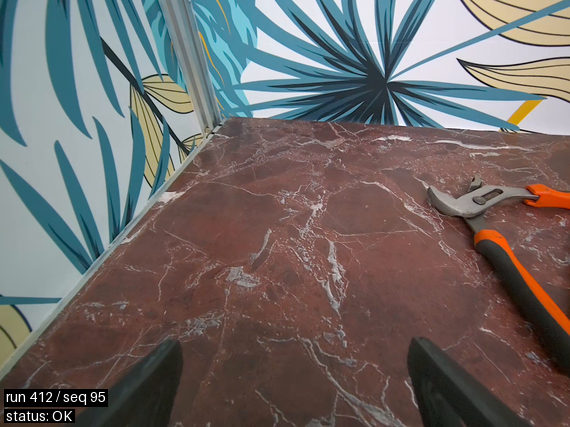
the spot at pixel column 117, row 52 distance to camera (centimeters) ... 30
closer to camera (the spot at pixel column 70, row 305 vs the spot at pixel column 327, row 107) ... spot at pixel column 70, row 305
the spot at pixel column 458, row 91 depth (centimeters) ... 35
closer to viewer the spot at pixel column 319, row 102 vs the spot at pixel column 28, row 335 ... spot at pixel column 28, row 335
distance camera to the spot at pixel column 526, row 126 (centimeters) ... 36
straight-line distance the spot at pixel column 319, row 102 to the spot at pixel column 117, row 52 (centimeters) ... 29
